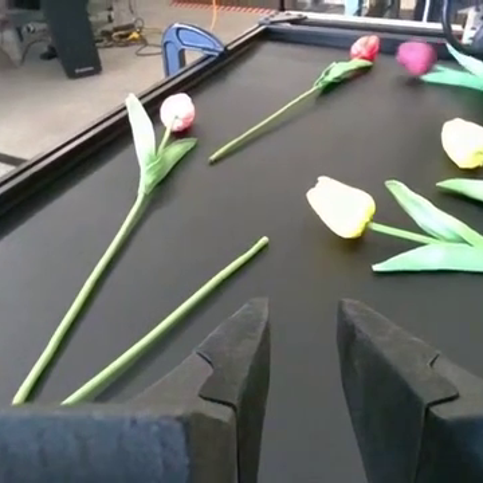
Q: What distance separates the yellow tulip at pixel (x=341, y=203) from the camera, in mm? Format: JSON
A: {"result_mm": 279}
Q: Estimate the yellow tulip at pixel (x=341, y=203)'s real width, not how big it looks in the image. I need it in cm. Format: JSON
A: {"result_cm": 2.9}
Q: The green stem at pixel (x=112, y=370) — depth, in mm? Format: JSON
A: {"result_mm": 216}
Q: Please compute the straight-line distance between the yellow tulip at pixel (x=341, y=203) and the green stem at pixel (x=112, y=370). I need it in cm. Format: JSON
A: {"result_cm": 16.6}
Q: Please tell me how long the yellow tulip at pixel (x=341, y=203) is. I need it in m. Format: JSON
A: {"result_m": 0.045}
